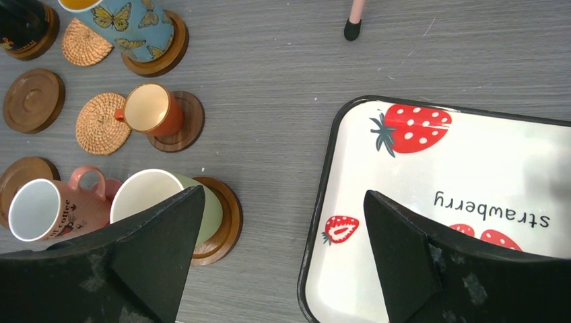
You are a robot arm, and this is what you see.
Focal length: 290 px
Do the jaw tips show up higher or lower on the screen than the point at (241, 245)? higher
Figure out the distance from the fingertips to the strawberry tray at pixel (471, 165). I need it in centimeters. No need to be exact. 26 centimeters
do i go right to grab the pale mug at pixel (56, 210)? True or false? false
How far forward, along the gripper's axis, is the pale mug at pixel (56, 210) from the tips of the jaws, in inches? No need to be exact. 4 inches
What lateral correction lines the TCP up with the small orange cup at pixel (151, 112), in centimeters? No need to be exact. 16 centimeters to the left
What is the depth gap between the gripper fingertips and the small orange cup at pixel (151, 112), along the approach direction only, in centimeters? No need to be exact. 18 centimeters
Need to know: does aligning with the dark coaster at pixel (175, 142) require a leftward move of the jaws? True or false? true
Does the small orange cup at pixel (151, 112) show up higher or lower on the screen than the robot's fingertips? higher
